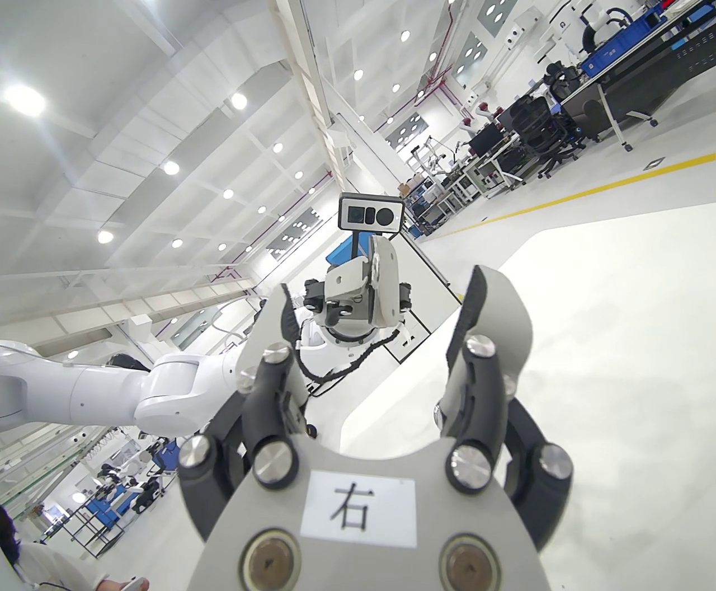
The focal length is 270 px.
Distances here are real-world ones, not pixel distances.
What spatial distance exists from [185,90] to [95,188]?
5.622 ft

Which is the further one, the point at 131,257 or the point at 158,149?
the point at 131,257

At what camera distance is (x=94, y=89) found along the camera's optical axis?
2.528 metres

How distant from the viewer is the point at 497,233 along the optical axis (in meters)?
3.450

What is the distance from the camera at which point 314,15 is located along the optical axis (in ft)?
10.932

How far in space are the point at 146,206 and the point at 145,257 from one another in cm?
123.6

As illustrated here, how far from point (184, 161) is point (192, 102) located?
3.122 ft

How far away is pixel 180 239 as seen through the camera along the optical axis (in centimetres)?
508.5

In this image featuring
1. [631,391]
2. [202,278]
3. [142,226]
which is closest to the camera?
[631,391]

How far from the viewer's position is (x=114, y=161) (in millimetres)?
3124

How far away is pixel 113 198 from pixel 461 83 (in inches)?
295.86

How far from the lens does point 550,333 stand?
316mm

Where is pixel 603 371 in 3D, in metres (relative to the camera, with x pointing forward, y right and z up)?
(0.229, 0.214, -0.081)

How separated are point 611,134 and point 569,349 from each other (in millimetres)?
4376

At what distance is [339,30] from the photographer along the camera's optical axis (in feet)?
12.209

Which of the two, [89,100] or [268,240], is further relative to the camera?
[268,240]

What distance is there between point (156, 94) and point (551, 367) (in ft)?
14.095

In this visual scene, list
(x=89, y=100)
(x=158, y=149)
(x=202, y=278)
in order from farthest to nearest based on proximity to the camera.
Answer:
(x=202, y=278) → (x=158, y=149) → (x=89, y=100)

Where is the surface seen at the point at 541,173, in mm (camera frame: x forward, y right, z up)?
(4017, 2728, 1639)

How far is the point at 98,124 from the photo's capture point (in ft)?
9.200

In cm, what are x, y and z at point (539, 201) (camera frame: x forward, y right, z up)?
(319.9, 214.4, 96.1)

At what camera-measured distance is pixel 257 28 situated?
3.115m

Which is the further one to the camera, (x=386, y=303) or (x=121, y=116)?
(x=121, y=116)
